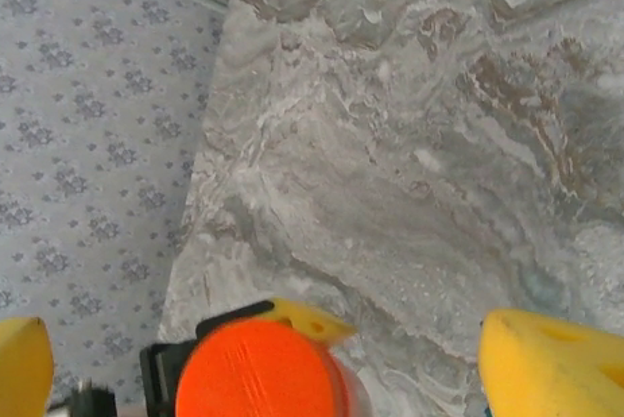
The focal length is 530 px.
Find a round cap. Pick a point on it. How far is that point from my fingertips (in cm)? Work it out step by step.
Where the fingertips would meet: at (265, 339), depth ≈ 9.3 cm
Round cap: at (259, 394), depth ≈ 15.7 cm
Forward = object depth - fingertip depth = 15.7 - 9.3 = 6.4 cm
Right of the fingertips ≈ -0.1 cm
Down from the fingertips ≈ 4.1 cm
Straight-line distance = √(forward² + right² + down²) = √(6.4² + (-0.1)² + 4.1²) = 7.6 cm
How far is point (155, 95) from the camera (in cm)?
84.5
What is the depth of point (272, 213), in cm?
61.8
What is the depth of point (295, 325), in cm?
23.3
